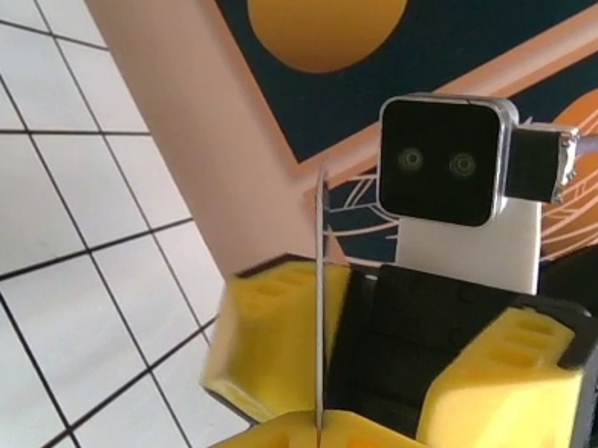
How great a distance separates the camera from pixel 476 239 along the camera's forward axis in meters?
0.201

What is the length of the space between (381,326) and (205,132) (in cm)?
52.8

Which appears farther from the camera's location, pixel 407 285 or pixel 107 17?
pixel 107 17

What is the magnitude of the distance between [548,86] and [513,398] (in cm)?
56.1

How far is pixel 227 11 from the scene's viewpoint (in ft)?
2.240

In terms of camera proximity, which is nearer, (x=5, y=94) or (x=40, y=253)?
(x=40, y=253)

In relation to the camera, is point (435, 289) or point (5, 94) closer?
point (435, 289)

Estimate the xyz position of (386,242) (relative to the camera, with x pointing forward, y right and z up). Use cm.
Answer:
(67.0, 9.7, -2.0)

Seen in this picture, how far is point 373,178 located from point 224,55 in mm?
220

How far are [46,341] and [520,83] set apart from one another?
504 mm

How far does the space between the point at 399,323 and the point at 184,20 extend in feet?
1.905

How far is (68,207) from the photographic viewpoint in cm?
45.6

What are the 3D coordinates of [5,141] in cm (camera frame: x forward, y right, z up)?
(42.5, -20.6, 5.8)

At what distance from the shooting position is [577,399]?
128mm

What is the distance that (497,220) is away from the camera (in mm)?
198

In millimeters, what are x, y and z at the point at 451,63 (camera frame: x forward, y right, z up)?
(633, 161, 169)

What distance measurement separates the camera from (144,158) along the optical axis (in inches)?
23.71

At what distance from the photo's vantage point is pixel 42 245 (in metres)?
0.411

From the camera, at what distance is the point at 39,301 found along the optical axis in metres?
0.386

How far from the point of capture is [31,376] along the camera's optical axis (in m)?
0.353

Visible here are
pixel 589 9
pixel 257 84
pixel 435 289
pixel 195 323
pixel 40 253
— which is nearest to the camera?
pixel 435 289

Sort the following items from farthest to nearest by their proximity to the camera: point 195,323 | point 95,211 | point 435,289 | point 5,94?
1. point 195,323
2. point 95,211
3. point 5,94
4. point 435,289

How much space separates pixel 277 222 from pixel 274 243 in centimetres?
2.5
